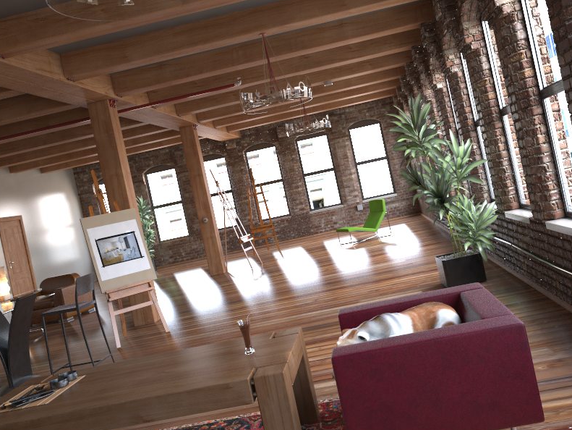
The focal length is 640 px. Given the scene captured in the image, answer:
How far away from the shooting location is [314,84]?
11292 mm

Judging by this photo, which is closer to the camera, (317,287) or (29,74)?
(29,74)

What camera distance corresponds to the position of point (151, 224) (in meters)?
17.9

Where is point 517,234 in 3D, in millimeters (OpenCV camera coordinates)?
(2279, 188, 6264)

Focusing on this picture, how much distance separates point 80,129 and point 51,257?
5585 millimetres

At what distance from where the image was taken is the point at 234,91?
11386 mm

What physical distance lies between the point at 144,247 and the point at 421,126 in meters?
3.76

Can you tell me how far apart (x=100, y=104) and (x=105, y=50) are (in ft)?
5.47

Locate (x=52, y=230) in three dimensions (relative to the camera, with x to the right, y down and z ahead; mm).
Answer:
(-5956, 389, 16533)

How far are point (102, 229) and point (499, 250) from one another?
474 cm

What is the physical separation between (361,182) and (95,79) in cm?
1061

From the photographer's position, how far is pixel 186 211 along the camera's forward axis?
1816cm

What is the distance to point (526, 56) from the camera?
5072 millimetres

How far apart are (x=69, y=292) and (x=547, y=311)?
330 inches

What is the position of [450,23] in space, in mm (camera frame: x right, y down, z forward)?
(1736, -2023, 6662)

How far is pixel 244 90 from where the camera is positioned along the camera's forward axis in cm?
681

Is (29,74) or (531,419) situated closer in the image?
(531,419)

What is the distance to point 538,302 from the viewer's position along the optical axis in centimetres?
539

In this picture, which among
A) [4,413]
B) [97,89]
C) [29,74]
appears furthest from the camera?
[97,89]

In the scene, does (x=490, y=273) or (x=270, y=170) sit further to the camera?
(x=270, y=170)

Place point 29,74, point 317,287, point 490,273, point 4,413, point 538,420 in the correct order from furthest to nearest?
point 317,287, point 490,273, point 29,74, point 4,413, point 538,420

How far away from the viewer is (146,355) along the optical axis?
6796 mm

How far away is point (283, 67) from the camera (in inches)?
386
